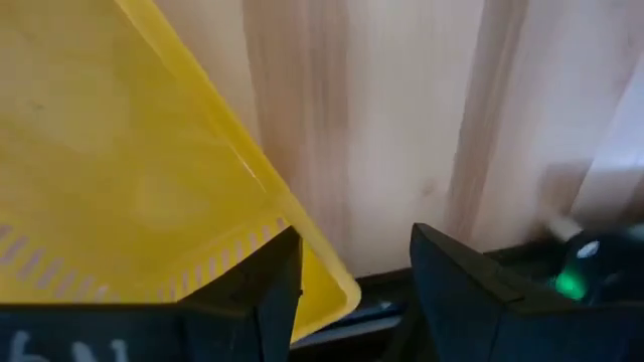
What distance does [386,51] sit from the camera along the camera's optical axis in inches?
4.95

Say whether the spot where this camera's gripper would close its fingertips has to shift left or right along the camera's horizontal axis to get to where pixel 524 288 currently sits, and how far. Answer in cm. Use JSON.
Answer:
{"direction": "right", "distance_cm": 2.8}

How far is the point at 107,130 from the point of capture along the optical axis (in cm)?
11.5

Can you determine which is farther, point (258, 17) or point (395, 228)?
point (395, 228)

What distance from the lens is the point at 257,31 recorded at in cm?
11.1

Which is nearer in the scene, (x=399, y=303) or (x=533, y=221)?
(x=399, y=303)

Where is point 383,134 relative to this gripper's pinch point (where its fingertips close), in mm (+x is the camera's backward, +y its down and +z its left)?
(-36, -40, -15)

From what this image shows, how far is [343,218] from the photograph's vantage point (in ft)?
0.539

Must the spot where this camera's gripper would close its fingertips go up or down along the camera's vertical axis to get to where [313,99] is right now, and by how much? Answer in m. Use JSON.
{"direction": "up", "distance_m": 0.051}

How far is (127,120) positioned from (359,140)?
0.295 ft

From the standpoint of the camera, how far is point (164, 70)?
10.9 cm

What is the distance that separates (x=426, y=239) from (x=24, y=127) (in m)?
0.135

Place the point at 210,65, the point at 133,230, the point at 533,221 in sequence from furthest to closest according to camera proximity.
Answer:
the point at 533,221 → the point at 133,230 → the point at 210,65

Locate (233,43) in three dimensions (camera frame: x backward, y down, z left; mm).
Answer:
(-111, -48, 31)

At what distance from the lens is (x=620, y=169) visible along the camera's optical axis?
197 millimetres

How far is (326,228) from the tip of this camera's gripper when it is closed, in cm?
5.7

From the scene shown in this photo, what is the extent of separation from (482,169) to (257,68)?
0.124m

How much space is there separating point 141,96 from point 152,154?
0.022m

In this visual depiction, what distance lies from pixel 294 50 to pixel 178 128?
5.1cm

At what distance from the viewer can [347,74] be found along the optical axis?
127 mm

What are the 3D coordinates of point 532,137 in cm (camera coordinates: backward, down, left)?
(-16.7, -2.4, -10.6)

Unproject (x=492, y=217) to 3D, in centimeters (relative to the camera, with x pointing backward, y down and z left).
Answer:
(-19.2, 2.0, -9.8)

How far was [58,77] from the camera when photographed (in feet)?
0.342

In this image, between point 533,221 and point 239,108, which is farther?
point 533,221

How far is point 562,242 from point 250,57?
8.29 inches

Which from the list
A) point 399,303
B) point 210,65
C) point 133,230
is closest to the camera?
point 210,65

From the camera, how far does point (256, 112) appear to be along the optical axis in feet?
0.411
